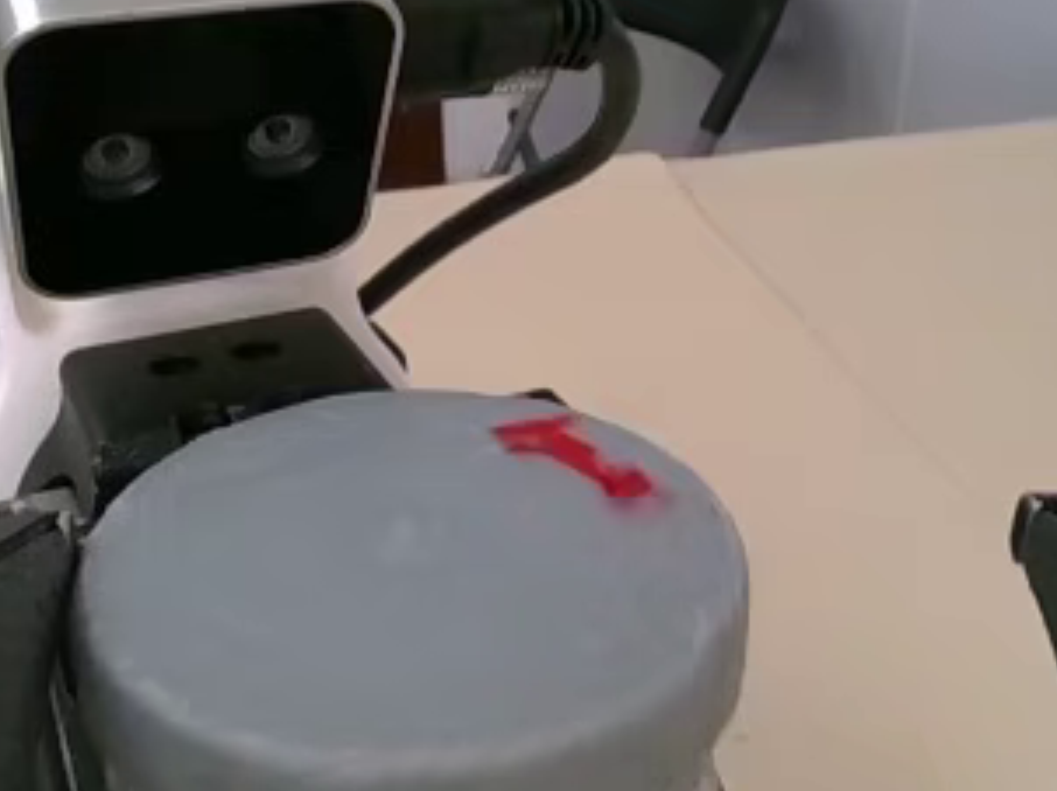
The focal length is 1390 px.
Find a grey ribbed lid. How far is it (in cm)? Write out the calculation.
Position in the image: (404, 642)
Edges: (82, 633), (743, 633)
Span in pixels = 743 - 82 = 661 px
Real span ≈ 4.5 cm
Distance from the camera = focal length * real span / span in pixels = 1390 * 4.5 / 661 = 9.5 cm
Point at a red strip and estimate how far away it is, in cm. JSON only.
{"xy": [551, 439], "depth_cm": 11.3}
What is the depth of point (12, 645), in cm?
8.5
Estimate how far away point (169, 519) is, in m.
0.106
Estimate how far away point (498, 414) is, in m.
0.117
